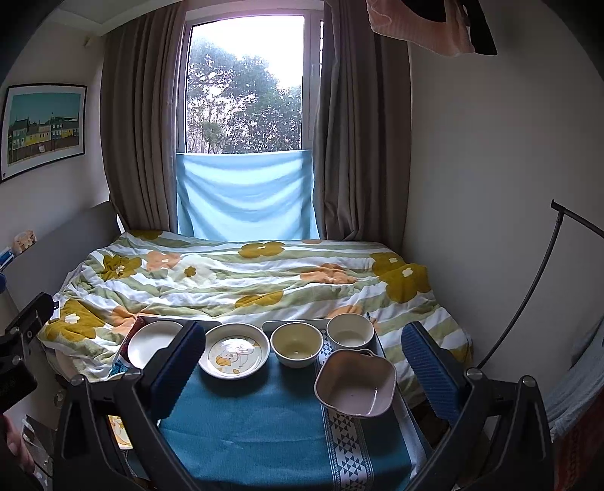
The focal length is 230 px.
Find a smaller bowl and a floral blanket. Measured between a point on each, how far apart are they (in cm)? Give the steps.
Smaller bowl: at (296, 343), depth ≈ 51.5 cm
Floral blanket: at (150, 273), depth ≈ 103.6 cm
Gap in the image plane ≈ 80.1 cm
Depth gap = 103.6 - 51.5 = 52.1 cm
Total distance = √(gap in the image plane² + depth gap²) = √(80.1² + 52.1²) = 95.6 cm
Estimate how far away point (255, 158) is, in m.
1.430
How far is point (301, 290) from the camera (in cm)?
93.0
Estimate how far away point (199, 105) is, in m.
1.224
